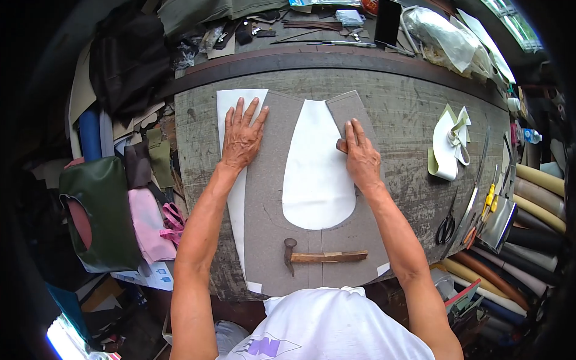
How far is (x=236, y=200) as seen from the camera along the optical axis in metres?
0.452

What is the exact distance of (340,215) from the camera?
1.521 feet

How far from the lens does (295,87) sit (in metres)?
0.408

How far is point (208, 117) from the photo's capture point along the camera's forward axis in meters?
0.418

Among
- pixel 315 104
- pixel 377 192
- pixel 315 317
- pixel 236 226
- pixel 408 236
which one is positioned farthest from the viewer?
pixel 236 226

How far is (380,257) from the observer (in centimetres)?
49.5

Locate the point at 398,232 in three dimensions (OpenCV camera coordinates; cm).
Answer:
(22.6, 10.6, 32.3)

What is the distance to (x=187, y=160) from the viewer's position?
0.435 m

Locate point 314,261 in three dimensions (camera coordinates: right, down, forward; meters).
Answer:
(0.071, 0.218, 0.465)

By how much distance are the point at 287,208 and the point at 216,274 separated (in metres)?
0.312

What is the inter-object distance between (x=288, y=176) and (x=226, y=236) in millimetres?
232

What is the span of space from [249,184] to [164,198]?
27.7 centimetres

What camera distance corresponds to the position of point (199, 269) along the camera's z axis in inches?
11.11

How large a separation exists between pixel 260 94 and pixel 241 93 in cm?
4.7

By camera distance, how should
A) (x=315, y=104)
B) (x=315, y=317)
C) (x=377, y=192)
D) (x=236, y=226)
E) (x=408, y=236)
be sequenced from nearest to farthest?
(x=315, y=317)
(x=408, y=236)
(x=377, y=192)
(x=315, y=104)
(x=236, y=226)

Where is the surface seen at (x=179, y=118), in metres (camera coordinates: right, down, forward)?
(-0.286, -0.166, 0.414)

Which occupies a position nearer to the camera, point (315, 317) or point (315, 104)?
point (315, 317)

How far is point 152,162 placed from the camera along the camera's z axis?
0.441 metres

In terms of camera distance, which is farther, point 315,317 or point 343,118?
point 343,118

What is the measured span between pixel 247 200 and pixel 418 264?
0.414 metres

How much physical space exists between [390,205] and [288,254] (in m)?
0.278

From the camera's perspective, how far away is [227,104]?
412 millimetres

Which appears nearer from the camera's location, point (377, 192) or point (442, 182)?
point (377, 192)
